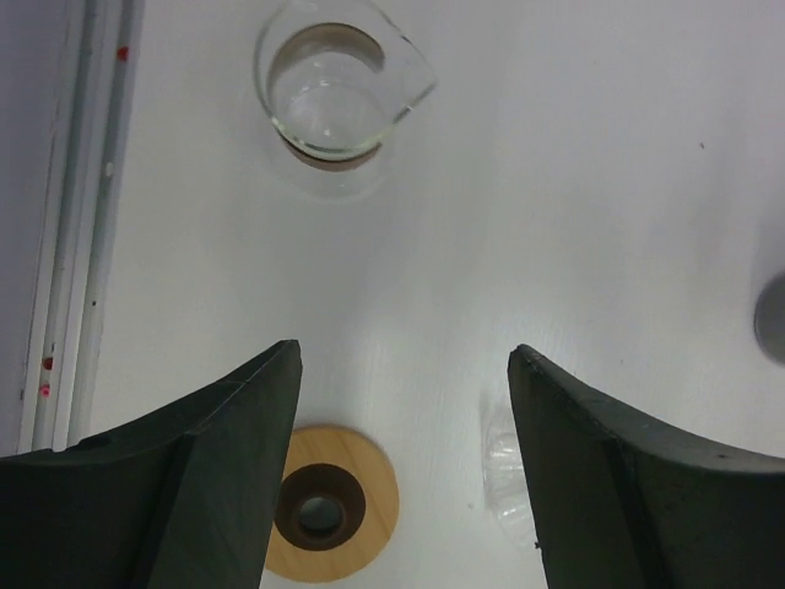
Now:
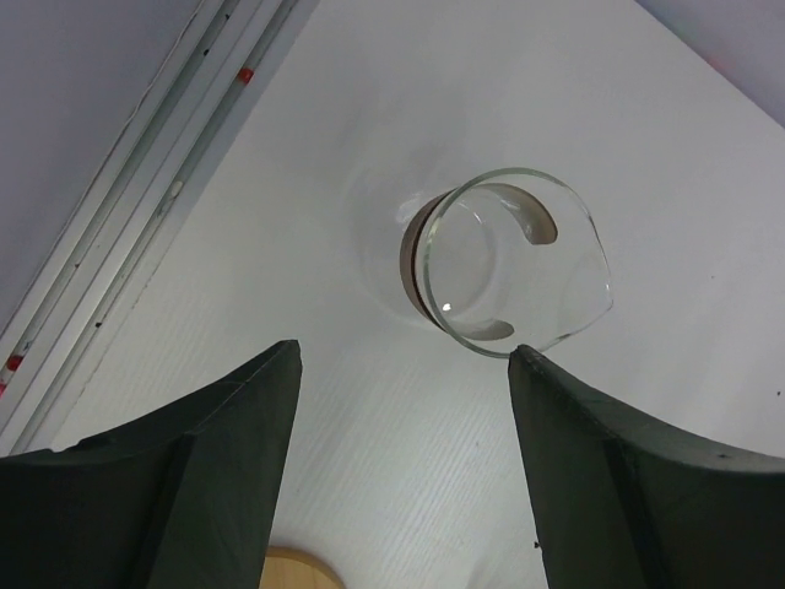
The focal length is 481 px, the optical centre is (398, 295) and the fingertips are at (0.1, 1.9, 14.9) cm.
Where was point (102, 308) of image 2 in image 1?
[92, 290]
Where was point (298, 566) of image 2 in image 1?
[328, 436]
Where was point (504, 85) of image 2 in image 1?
out of view
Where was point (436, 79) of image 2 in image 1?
out of view
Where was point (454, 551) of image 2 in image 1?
[460, 382]
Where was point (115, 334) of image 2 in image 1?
[108, 305]
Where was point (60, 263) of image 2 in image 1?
[49, 273]
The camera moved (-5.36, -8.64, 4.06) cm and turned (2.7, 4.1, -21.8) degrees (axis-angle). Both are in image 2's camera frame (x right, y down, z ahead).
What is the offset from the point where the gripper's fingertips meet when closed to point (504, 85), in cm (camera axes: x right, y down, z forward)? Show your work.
Match in image 1: out of view, so can't triangulate
Depth by eye ≈ 30.5 cm
Right of the camera = (x − centre x) × depth ÷ focal length = (504 − 398) × 30.5 ÷ 481 = 6.7 cm
Down from the camera = (y − centre y) × depth ÷ focal length = (85 − 295) × 30.5 ÷ 481 = -13.3 cm
From the fingertips = (right, down, depth) − fingertips = (6.7, -13.3, 30.5) − (0.1, 1.9, 14.9) = (6.6, -15.2, 15.6) cm
Between the fingers? no
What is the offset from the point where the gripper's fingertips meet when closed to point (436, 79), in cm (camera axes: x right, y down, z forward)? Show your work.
Match in image 1: out of view, so can't triangulate
Depth by eye ≈ 29.7 cm
Right of the camera = (x − centre x) × depth ÷ focal length = (436 − 398) × 29.7 ÷ 481 = 2.3 cm
Down from the camera = (y − centre y) × depth ÷ focal length = (79 − 295) × 29.7 ÷ 481 = -13.3 cm
From the fingertips = (right, down, depth) − fingertips = (2.3, -13.3, 29.7) − (0.1, 1.9, 14.9) = (2.2, -15.2, 14.8) cm
Between the fingers? no
